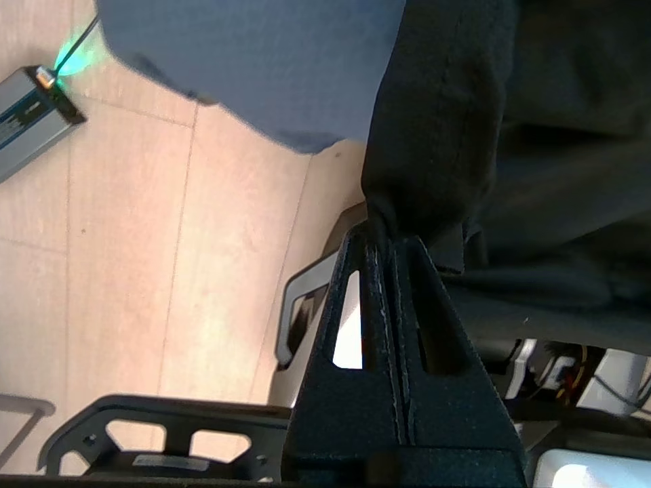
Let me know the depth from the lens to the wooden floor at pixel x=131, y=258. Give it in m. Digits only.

0.802

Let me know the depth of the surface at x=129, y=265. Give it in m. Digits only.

0.807

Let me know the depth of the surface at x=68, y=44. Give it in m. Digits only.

0.657

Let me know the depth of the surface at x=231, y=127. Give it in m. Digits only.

0.713

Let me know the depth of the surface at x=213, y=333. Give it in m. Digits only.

0.862

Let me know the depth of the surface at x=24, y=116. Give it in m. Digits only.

0.658

